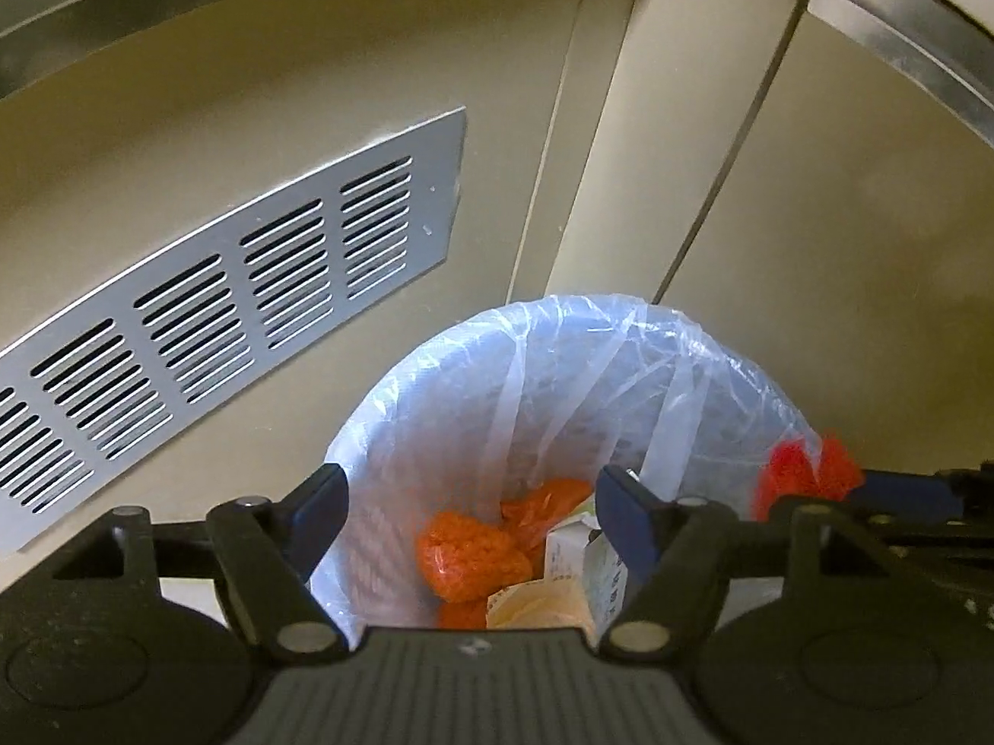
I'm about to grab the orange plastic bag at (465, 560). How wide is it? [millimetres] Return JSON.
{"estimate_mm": 56}
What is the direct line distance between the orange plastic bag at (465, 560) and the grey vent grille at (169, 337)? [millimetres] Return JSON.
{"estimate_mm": 209}
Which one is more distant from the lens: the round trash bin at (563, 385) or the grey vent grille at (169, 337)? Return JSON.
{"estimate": "round trash bin"}
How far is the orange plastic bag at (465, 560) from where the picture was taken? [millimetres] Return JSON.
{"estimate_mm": 302}
